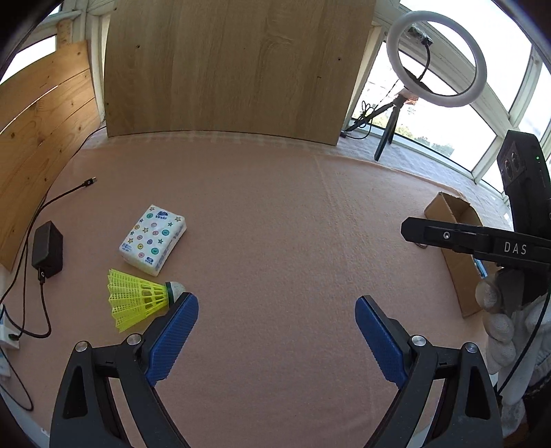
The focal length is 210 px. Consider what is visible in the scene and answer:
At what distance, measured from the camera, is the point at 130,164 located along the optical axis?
0.296 meters

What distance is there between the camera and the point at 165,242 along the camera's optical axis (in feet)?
0.668

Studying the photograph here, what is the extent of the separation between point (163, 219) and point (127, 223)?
0.237ft

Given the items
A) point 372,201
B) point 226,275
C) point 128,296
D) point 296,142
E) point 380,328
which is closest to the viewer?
point 380,328

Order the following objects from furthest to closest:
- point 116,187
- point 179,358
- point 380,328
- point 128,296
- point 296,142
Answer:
1. point 296,142
2. point 116,187
3. point 179,358
4. point 128,296
5. point 380,328

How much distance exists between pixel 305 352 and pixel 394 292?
5.99 inches

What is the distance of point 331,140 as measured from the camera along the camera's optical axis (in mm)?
444

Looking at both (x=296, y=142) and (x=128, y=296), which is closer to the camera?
(x=128, y=296)

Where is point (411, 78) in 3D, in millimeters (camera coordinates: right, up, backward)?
(317, 369, -320)

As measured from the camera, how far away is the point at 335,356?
194mm

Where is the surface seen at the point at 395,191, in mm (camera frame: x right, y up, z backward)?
(255, 94, -400)

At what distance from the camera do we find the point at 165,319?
0.080 metres

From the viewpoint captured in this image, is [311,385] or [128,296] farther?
[311,385]

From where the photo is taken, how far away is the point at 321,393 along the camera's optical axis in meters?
0.168

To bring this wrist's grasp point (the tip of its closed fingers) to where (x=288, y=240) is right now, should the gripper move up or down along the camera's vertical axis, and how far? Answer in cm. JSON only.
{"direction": "up", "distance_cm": 2.8}

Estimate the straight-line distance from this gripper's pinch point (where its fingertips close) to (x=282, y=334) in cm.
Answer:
9.8

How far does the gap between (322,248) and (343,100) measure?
33.4 cm

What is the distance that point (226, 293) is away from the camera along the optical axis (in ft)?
0.705

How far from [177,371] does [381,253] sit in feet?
0.998

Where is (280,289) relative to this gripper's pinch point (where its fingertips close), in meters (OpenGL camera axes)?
(0.005, -0.026, -0.099)

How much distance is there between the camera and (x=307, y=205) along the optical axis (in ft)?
1.029

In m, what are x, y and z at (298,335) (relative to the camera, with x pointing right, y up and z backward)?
(0.023, -0.105, -0.203)

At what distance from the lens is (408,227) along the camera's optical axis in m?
0.138

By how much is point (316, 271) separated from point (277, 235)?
6.7 cm

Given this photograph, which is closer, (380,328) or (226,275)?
(380,328)

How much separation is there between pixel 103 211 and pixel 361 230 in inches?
15.47

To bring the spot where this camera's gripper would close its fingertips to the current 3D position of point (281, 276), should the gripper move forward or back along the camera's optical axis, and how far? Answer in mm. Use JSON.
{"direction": "forward", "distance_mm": 109}
